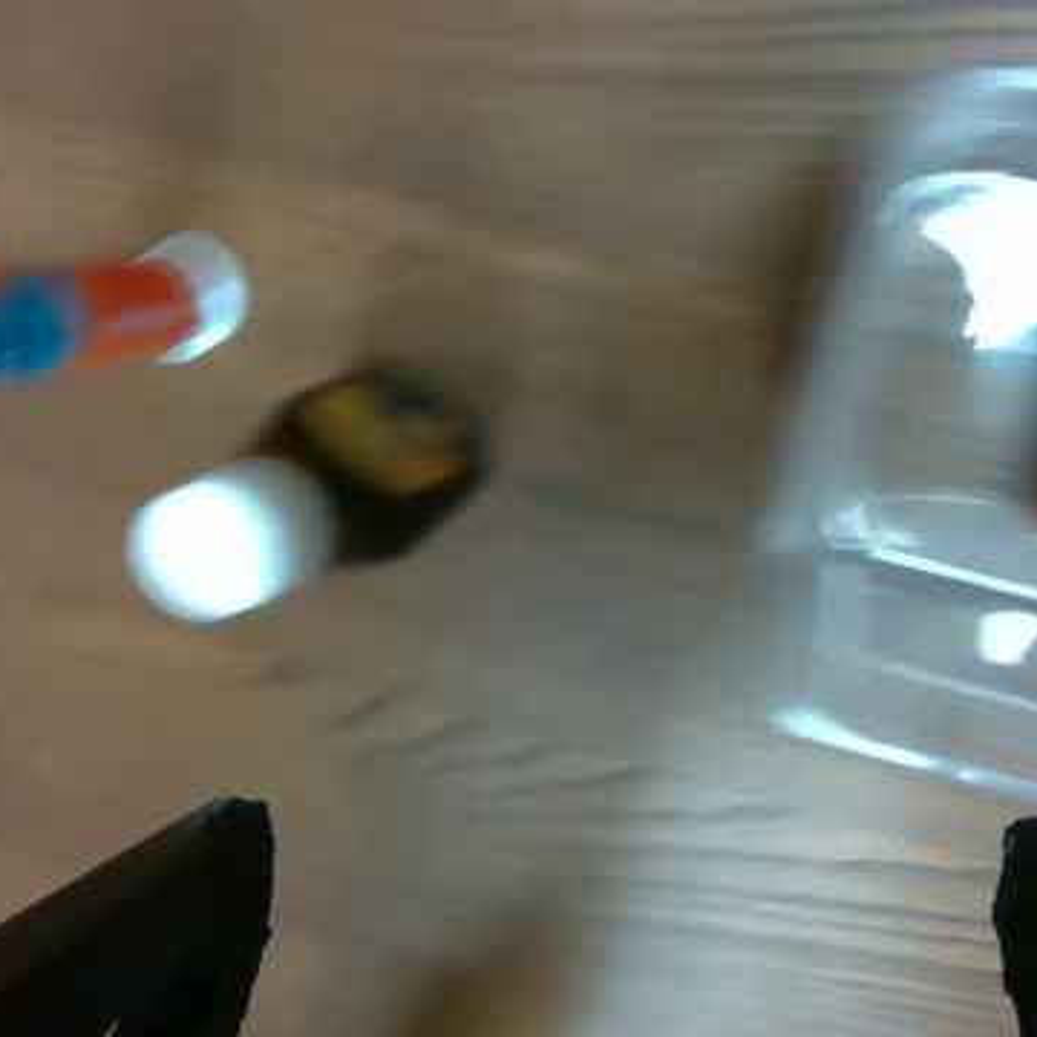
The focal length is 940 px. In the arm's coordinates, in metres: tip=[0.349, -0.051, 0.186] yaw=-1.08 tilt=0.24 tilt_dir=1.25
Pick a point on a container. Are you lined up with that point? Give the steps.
Container: at (1035, 666)
Spot straight below the gripper: (738, 459)
Offset right in the image: about 0.091 m
Offset up in the image: about -0.059 m
Image right, in the arm's axes = (cos(yaw), sin(yaw)) = (cos(-1.08), sin(-1.08)) = (0.471, -0.882)
Image up, in the arm's axes = (-sin(yaw), cos(yaw)) = (0.882, 0.471)
Move = offset right * image right + offset up * image up = 0.091 * (0.471, -0.882) + (-0.059) * (0.882, 0.471) = (-0.009, -0.108) m
Target = tip + move = (0.349, -0.051) + (-0.009, -0.108) = (0.340, -0.159) m
Distance to move = sqrt((-0.009)^2 + (-0.108)^2) = 0.108 m
Lined up (within 0.02 m)? 0.108 >= 0.02, so no
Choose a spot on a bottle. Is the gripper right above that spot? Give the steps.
Bottle: at (361, 470)
Spot straight below the gripper: (738, 459)
Offset right in the image: about -0.088 m
Offset up in the image: about 0.006 m
Image right, in the arm's axes = (cos(yaw), sin(yaw)) = (cos(-1.08), sin(-1.08)) = (0.471, -0.882)
Image up, in the arm's axes = (-sin(yaw), cos(yaw)) = (0.882, 0.471)
Move = offset right * image right + offset up * image up = -0.088 * (0.471, -0.882) + 0.006 * (0.882, 0.471) = (-0.036, 0.080) m
Target = tip + move = (0.349, -0.051) + (-0.036, 0.080) = (0.313, 0.029) m
Distance to move = sqrt((-0.036)^2 + 0.080^2) = 0.088 m
Lined up (within 0.02 m)? 0.088 >= 0.02, so no
